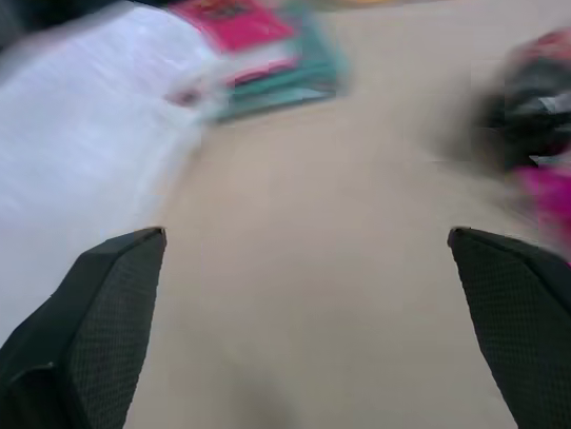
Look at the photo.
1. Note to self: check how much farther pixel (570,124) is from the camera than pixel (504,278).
15.8 cm
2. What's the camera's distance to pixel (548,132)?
24.1 cm
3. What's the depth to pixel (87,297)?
6.4 cm
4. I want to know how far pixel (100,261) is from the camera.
7.2 cm
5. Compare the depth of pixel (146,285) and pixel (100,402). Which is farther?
pixel (146,285)
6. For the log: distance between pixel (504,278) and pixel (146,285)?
7.1 cm
